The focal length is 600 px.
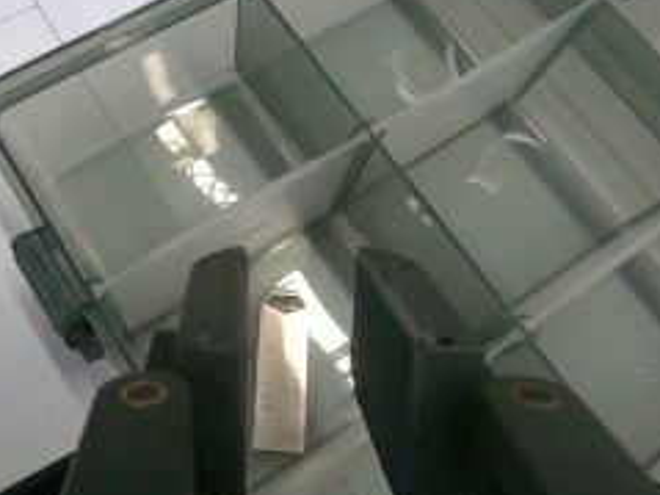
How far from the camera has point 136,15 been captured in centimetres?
12.2

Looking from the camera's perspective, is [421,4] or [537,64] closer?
[537,64]

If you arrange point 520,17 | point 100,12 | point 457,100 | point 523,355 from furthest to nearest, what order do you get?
point 520,17
point 100,12
point 457,100
point 523,355

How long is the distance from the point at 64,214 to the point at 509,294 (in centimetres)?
11.7

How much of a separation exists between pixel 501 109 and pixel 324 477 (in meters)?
0.112

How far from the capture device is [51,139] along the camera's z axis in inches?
5.36

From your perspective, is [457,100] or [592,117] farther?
[592,117]

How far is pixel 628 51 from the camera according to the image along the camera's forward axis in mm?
146

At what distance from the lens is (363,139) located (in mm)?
123

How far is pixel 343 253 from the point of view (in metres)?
0.157

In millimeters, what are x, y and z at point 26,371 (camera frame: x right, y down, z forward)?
(-73, 30, 135)

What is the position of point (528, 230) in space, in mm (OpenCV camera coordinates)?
(52, -4, 170)

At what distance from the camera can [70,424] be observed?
0.133 metres

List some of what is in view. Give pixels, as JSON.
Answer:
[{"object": "clear box", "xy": [78, 134]}]

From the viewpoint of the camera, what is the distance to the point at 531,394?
74 mm

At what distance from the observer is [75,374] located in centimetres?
13.7

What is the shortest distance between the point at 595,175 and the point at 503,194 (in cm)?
2.8
